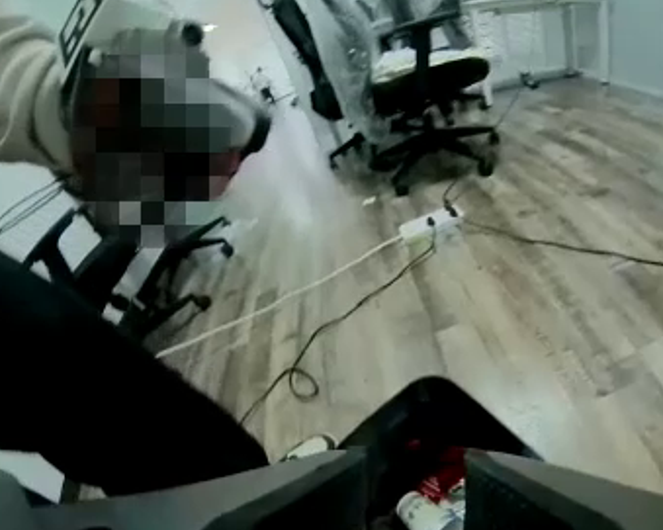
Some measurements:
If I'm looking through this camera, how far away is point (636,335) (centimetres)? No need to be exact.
40 centimetres.
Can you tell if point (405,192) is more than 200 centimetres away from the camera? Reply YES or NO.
NO
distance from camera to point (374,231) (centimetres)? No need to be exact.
Around 113 centimetres.
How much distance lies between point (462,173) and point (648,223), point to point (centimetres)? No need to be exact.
roughly 79 centimetres
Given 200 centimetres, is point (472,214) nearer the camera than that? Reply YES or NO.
YES
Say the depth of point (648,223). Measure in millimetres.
565 millimetres.
